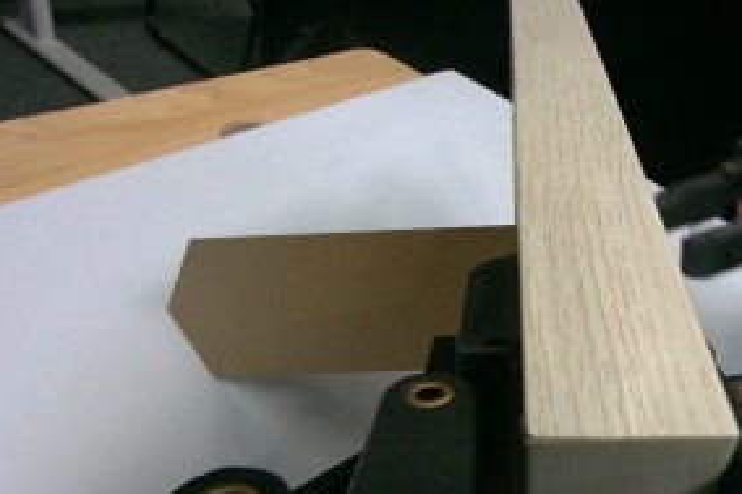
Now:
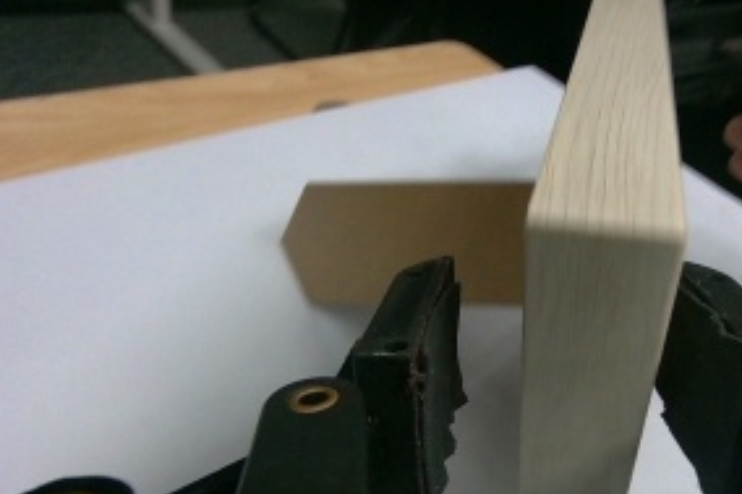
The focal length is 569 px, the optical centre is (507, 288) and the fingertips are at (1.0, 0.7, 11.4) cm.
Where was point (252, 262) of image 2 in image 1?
[137, 331]
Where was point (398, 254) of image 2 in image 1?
[310, 314]
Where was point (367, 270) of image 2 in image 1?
[275, 337]
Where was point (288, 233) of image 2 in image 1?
[176, 298]
